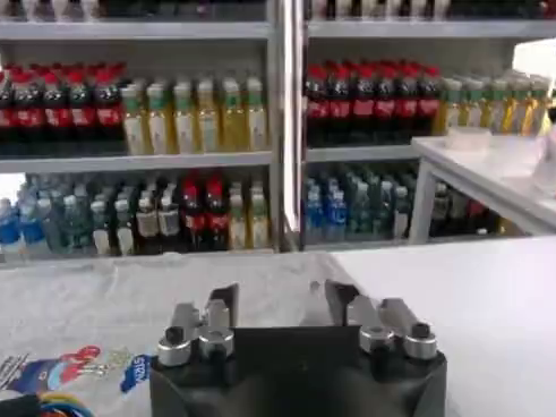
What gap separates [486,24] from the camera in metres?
1.07

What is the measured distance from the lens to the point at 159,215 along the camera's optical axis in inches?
45.24

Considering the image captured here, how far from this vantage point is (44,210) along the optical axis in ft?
3.58

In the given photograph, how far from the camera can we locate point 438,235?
51.25 inches

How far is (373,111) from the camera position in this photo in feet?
3.72

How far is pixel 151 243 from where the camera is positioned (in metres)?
1.18

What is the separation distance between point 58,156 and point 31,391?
958mm

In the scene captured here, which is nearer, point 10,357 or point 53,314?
point 10,357

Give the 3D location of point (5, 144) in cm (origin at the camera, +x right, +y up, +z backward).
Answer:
(-78.5, 18.4, -104.7)

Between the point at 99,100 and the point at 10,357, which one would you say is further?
the point at 99,100

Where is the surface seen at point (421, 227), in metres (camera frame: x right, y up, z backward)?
(0.418, -0.054, -1.077)

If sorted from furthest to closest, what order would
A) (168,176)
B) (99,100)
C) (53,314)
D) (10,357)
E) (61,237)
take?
1. (168,176)
2. (61,237)
3. (99,100)
4. (53,314)
5. (10,357)

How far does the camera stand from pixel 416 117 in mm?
1159

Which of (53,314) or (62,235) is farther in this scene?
(62,235)

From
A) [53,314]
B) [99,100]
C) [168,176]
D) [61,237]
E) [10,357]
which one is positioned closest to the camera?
[10,357]

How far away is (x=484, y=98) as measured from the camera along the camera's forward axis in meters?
1.17

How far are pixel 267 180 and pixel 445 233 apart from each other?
0.65 m

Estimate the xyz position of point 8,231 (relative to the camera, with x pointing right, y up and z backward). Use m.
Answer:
(-0.827, -0.071, -1.114)

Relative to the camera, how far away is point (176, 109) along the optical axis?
3.515 feet

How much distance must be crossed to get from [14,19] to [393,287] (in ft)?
3.78

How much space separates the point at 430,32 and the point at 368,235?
0.65 m

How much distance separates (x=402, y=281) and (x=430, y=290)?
0.093 feet

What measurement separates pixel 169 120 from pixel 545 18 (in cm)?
119.3
